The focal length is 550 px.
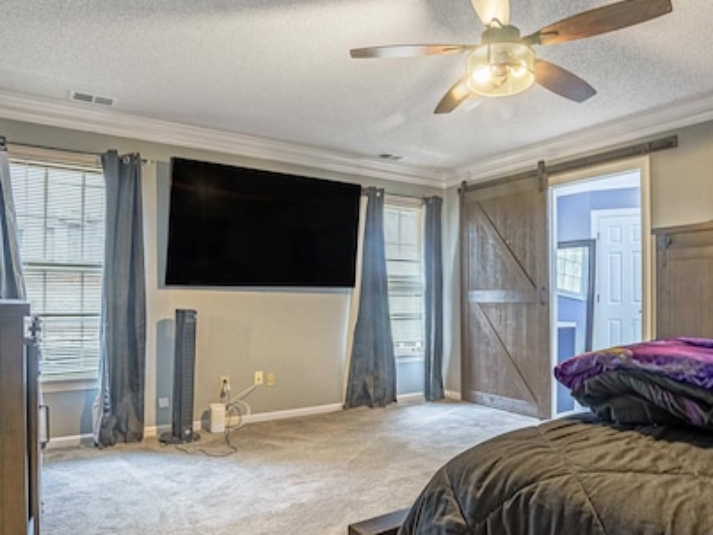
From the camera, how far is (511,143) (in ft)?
16.1

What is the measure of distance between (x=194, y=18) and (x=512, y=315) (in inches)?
147

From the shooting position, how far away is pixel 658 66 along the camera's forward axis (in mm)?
3232

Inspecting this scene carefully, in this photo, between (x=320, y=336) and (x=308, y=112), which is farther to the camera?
(x=320, y=336)

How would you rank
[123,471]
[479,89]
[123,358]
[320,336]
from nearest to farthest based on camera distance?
[479,89] < [123,471] < [123,358] < [320,336]

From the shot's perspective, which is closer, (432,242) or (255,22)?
(255,22)

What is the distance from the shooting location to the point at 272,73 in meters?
3.43

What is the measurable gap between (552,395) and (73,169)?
4287mm

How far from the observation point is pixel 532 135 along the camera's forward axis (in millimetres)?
4683

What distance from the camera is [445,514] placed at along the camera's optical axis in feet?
3.18

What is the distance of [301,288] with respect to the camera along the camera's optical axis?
5028 millimetres

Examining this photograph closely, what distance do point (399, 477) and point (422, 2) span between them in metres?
2.58

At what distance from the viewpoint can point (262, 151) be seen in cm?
489

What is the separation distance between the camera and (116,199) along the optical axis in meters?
4.17

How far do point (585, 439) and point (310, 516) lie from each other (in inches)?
78.5

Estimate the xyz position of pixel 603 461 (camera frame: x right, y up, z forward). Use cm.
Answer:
(43, -33, 92)

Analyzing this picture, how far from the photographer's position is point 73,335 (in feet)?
13.4

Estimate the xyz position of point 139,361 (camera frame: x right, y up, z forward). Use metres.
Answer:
(-1.62, -0.71, 4.13)

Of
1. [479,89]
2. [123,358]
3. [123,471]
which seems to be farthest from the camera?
[123,358]

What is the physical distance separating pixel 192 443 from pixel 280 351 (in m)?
1.15

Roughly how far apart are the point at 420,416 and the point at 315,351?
1136mm

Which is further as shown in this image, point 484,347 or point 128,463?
point 484,347

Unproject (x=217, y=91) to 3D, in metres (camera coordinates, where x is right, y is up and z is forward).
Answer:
(-0.92, 1.17, 3.74)
